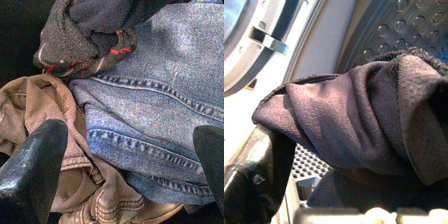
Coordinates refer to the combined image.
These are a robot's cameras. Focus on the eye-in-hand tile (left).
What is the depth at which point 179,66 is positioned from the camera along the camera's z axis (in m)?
0.177

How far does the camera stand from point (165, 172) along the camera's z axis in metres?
0.154

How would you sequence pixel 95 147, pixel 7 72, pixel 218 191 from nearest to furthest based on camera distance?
1. pixel 218 191
2. pixel 95 147
3. pixel 7 72

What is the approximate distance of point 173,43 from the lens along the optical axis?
0.584 ft

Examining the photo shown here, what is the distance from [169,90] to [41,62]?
11.3cm

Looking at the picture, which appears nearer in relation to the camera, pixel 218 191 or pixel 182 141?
pixel 218 191

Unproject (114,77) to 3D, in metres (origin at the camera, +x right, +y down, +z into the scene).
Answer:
(0.002, -0.033, 0.178)

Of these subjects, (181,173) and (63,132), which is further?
(181,173)

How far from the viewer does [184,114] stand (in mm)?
165

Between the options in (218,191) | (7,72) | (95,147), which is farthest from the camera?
(7,72)

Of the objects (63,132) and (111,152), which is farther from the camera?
(111,152)

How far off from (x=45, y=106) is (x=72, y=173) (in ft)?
0.196

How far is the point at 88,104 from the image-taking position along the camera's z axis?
0.560 feet

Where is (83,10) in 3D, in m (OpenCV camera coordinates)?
(-0.021, -0.075, 0.139)

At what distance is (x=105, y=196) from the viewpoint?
141mm

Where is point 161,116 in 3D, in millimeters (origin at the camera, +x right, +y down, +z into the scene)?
(42, 4, 159)

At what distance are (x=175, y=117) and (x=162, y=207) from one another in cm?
8.1

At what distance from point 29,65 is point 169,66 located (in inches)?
5.22

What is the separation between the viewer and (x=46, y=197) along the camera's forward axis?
0.235ft

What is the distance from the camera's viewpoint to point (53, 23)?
145 mm

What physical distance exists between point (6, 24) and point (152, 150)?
16.5cm

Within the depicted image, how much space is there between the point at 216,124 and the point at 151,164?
7.1 centimetres

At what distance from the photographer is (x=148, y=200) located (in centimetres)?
16.4
